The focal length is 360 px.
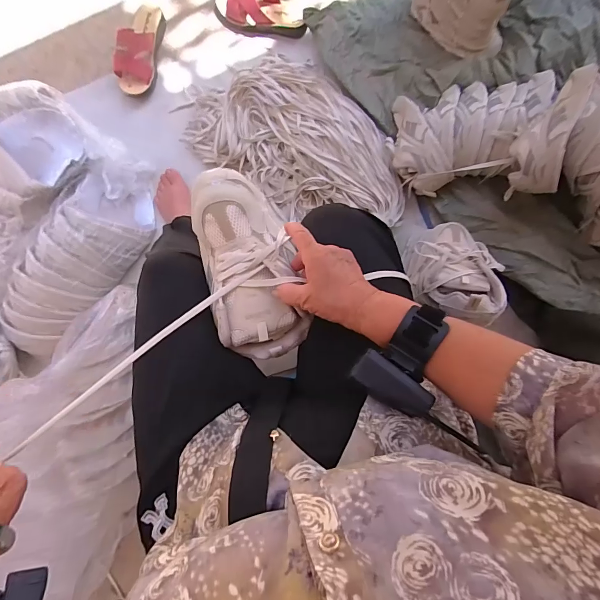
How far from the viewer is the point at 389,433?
306 mm

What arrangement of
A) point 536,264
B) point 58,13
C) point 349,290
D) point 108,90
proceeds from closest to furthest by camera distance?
1. point 349,290
2. point 536,264
3. point 108,90
4. point 58,13

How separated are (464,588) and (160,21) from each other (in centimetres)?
114.2

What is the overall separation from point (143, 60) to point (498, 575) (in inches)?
42.40

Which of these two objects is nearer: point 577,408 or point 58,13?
point 577,408

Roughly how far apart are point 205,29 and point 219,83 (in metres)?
0.15

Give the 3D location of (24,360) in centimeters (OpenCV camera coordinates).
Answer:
(-58.7, 12.9, 77.7)

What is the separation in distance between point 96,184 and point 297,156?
0.43m

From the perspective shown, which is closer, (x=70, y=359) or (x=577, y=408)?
(x=577, y=408)

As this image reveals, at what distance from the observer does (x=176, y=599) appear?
0.610ft

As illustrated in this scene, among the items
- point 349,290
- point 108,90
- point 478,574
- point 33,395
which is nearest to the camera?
point 478,574

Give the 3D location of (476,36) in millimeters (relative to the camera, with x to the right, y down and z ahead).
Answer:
(400, -596, 824)

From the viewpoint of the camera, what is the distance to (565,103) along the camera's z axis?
0.64 meters

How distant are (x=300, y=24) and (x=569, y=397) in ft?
3.12

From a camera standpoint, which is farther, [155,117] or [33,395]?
[155,117]

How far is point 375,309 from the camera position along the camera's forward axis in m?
0.33

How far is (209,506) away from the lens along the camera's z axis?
11.72 inches

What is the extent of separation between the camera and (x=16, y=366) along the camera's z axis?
0.74 meters

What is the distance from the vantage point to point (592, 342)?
25.32 inches

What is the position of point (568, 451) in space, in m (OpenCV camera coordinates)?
(0.173, 0.098, 0.235)

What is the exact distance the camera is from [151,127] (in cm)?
86.6

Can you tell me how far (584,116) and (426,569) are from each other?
74.6cm

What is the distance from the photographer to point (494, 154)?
2.412 feet
